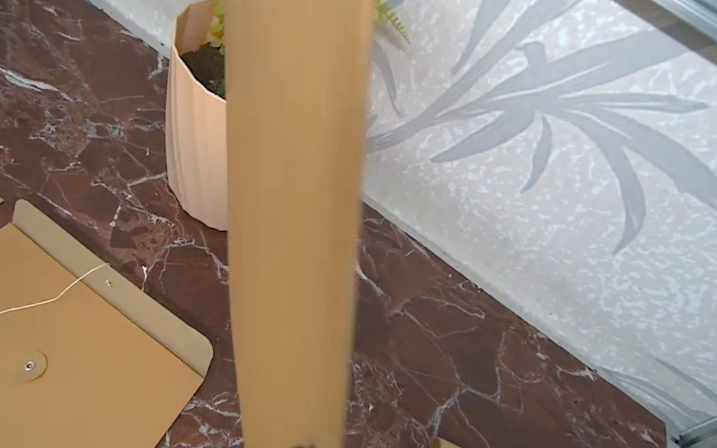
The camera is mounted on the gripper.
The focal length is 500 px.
Q: How far away from the viewer does point [535, 360] sit (inches)?
A: 26.1
Q: In this picture, how far from the camera is point [173, 397] (inches)?
A: 17.3
Q: I'd like the distance from the camera to point [533, 396]. I need it in inches.
A: 24.6
Q: Report the depth value at point [19, 102]. I need it in inches.
A: 21.6
Q: How much farther into the scene does point [48, 68] lie than point [179, 356] (inches)?
A: 5.3
Q: What's the depth of point [51, 131] in this frame (inches)?
A: 21.4
Q: How far is point [48, 68] from point [173, 397] (inches)?
A: 17.1
Q: What's the 3D distance point [19, 102] to point [51, 131] (inches)?
A: 2.2
